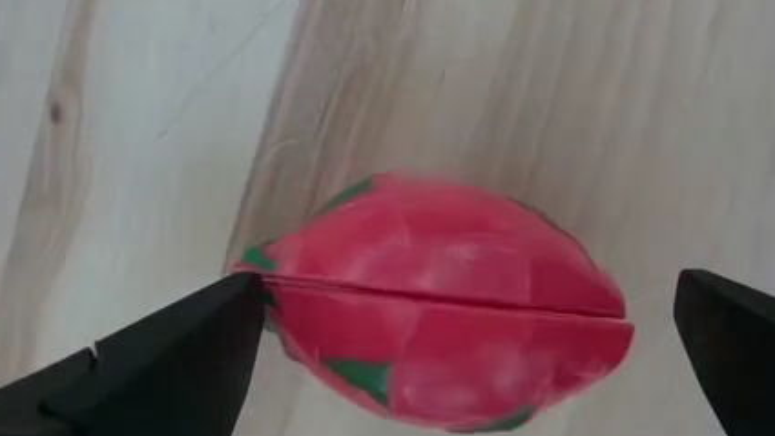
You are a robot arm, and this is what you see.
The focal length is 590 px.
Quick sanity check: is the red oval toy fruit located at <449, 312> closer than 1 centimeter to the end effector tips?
nope

